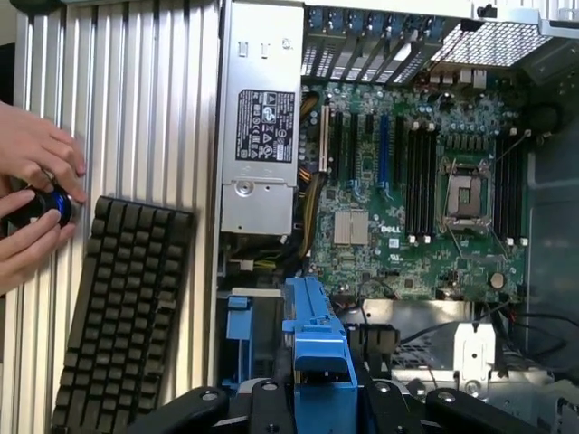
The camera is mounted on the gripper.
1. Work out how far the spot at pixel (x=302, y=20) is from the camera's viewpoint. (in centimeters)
32 centimetres
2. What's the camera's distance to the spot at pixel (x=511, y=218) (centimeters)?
49 centimetres
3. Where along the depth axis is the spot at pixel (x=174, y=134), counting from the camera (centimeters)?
48 centimetres
